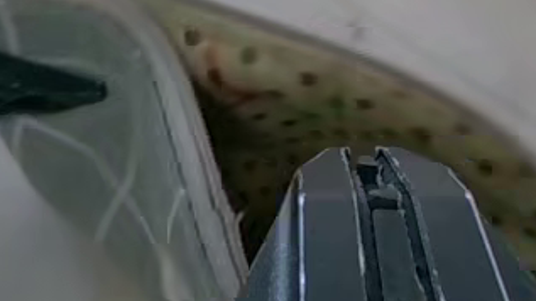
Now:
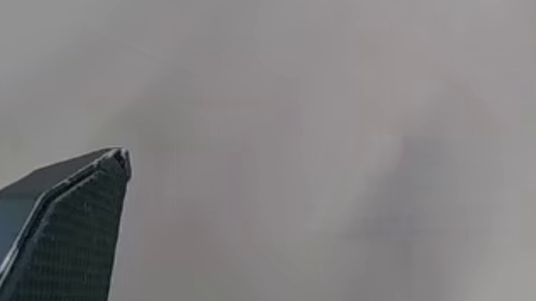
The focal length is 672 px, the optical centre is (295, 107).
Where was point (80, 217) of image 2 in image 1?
on the gripper
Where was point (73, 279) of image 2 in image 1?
on the gripper
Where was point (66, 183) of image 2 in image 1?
on the gripper
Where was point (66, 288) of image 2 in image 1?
on the gripper
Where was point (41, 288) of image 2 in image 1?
on the gripper
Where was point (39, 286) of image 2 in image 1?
on the gripper
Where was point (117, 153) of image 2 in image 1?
on the gripper
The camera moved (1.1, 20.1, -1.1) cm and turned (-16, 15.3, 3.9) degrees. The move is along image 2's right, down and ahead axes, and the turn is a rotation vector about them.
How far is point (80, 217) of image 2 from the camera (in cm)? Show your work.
Match in image 1: it moves with the camera, so can't triangulate
Estimated depth ≈ 8.1 cm
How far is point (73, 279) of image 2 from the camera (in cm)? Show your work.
Match in image 1: it moves with the camera, so can't triangulate
Estimated depth ≈ 7.8 cm
